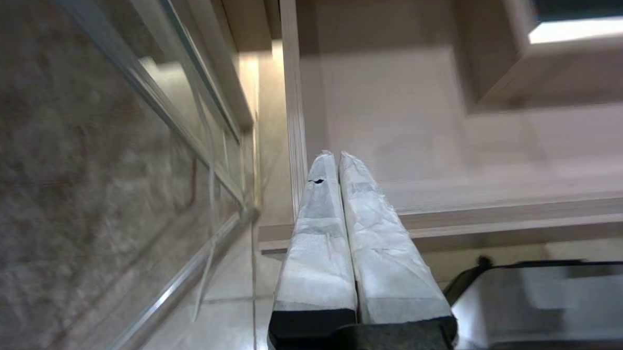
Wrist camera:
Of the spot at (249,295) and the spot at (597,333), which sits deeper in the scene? the spot at (249,295)
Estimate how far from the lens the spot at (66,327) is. 23.3in
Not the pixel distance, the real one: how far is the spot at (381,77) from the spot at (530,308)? 14.5in
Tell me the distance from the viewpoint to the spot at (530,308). 16.8in
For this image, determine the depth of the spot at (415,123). 19.3in
